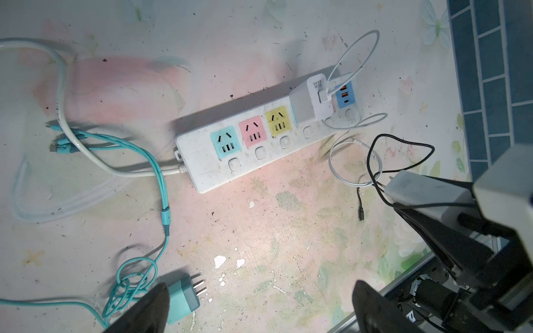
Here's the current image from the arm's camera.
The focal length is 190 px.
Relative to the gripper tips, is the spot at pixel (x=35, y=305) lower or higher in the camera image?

In the camera image, the spot at pixel (x=35, y=305) appears lower than the gripper tips.

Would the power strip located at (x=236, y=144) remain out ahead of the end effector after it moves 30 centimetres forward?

No

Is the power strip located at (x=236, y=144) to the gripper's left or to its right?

I'm going with left.

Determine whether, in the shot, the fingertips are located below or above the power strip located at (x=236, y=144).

In the shot, the fingertips are below the power strip located at (x=236, y=144).

